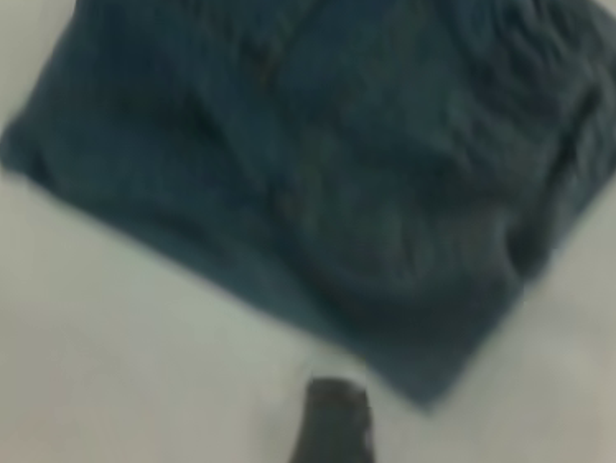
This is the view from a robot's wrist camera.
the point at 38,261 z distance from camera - 19.8 in.
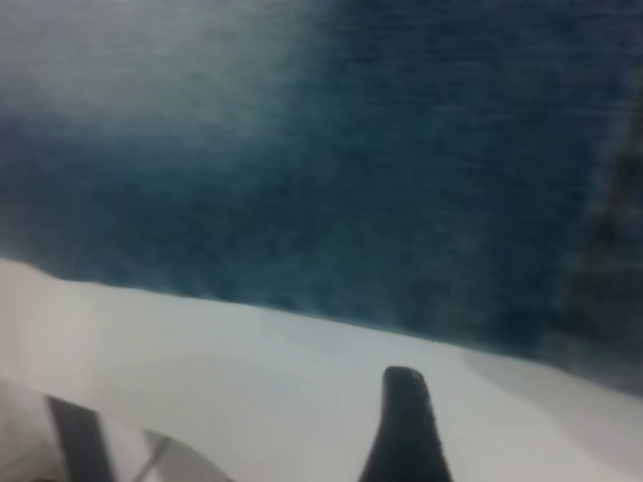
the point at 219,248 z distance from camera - 7.8 in.
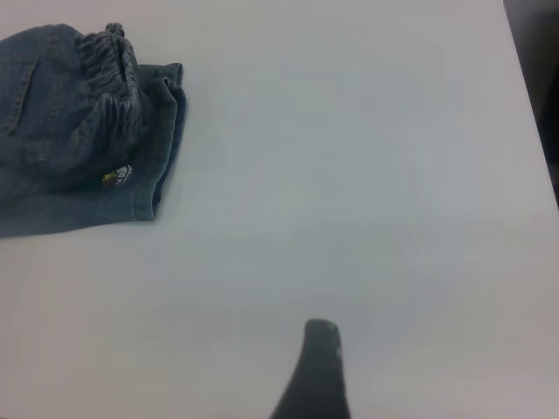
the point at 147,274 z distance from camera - 18.9 in.
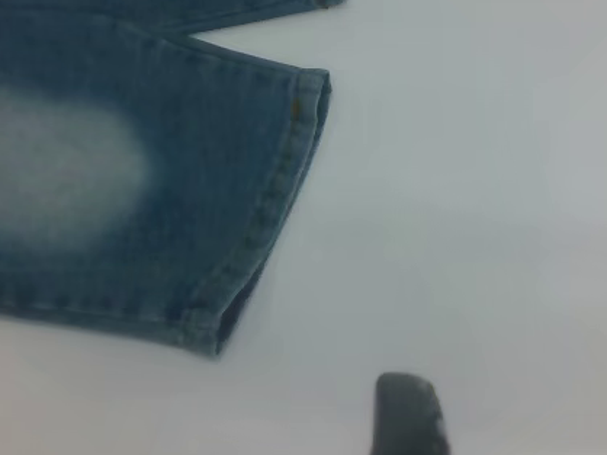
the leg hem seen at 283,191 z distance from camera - 19.4 in.
